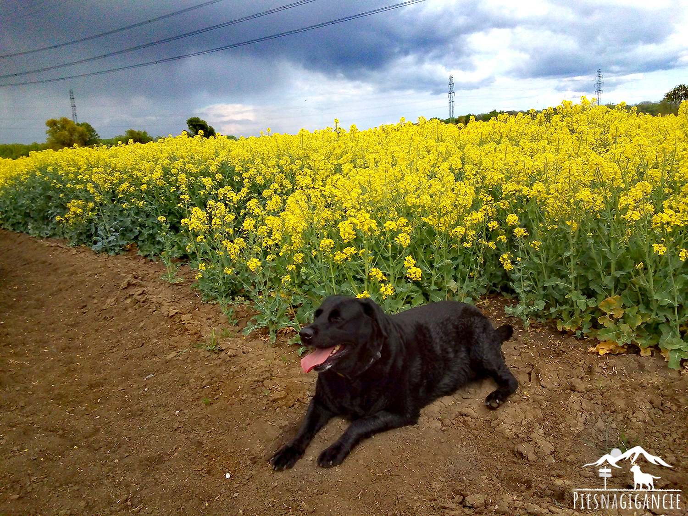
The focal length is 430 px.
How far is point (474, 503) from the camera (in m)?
2.346
